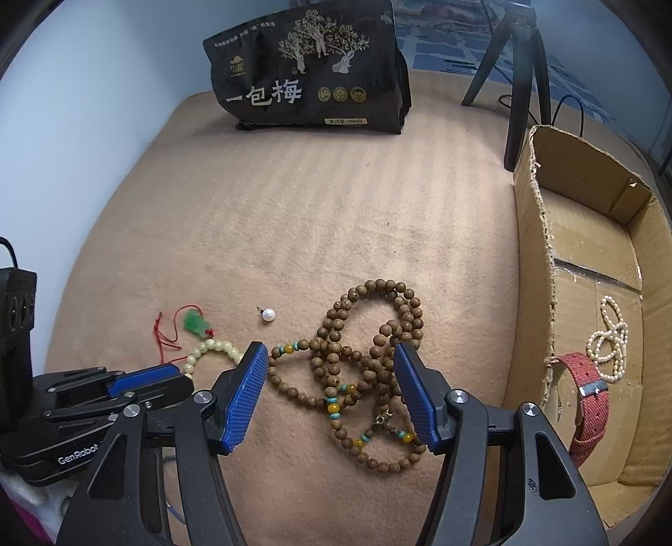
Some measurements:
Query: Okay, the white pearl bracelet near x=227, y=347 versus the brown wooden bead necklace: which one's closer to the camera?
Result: the brown wooden bead necklace
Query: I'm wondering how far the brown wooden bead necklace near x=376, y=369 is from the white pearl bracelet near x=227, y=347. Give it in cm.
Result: roughly 10.3 centimeters
